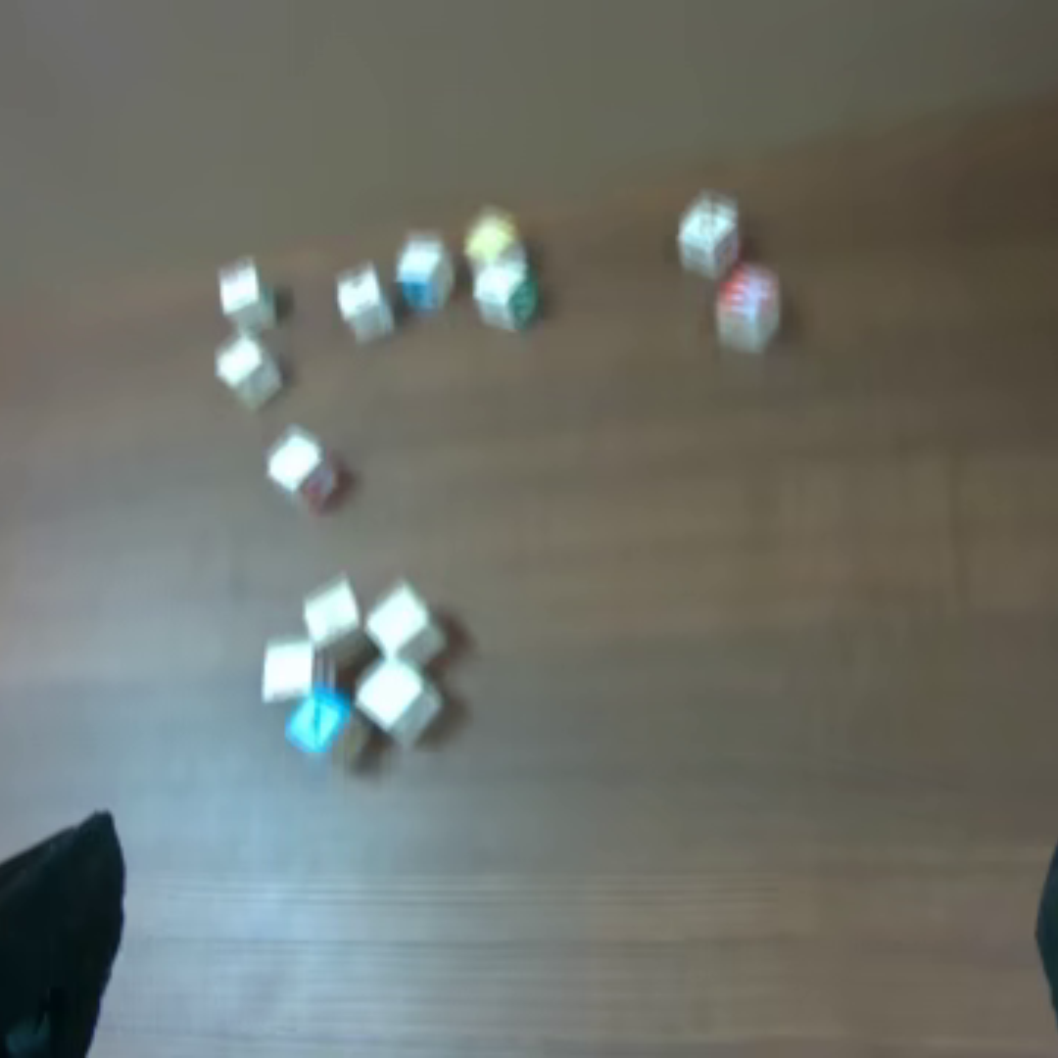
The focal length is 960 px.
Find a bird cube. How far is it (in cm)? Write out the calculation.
Location: (712, 221)
Endpoints: (709, 195), (709, 277)
Apparent size = 277 - 195 = 82 px
Physical size ≈ 5.4 cm
Depth = focal length × physical size / apparent size = 960 × 5.4 / 82 = 63.2 cm
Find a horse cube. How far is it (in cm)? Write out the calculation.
Location: (424, 268)
Endpoints: (426, 236), (426, 310)
Apparent size = 310 - 236 = 74 px
Physical size ≈ 5.3 cm
Depth = focal length × physical size / apparent size = 960 × 5.3 / 74 = 68.8 cm
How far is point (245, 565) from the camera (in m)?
0.622
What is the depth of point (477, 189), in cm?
74.4
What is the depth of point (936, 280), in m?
0.599
